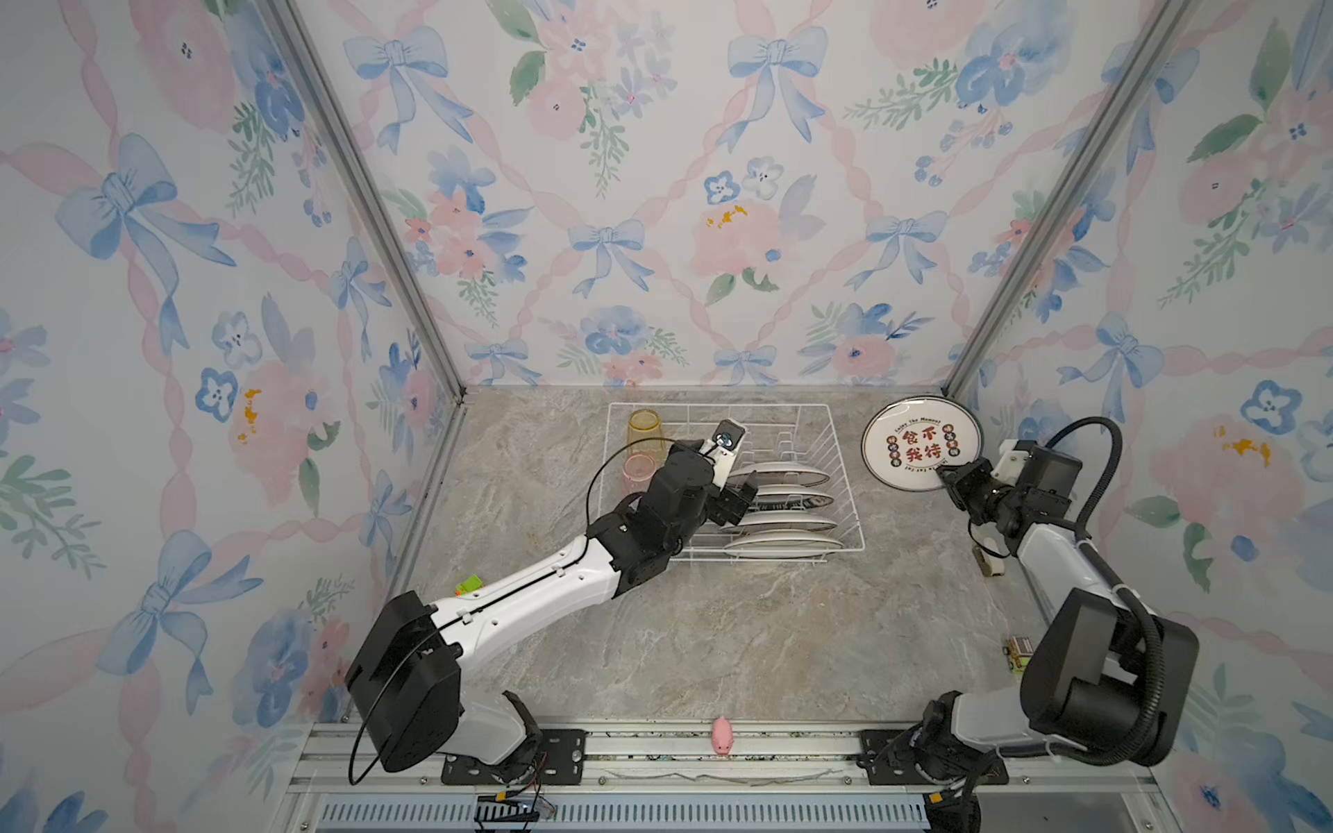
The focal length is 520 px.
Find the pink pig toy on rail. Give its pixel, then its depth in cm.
(723, 734), 76.7 cm
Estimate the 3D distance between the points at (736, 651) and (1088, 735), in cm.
49.3
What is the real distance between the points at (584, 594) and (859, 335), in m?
0.89
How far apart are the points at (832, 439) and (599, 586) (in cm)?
62.5
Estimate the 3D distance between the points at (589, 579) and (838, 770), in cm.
51.4
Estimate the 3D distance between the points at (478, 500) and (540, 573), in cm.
59.7
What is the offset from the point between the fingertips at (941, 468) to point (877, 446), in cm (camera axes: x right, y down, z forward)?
-8.1, -3.8, 7.5
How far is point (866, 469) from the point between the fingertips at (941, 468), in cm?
12.0
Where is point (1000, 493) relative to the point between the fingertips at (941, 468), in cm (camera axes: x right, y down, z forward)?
1.1, 2.9, -14.5
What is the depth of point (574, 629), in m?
0.88
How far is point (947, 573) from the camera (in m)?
0.94
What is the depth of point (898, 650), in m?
0.86
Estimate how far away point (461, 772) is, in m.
0.74
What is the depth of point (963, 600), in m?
0.91
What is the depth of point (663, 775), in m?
0.74
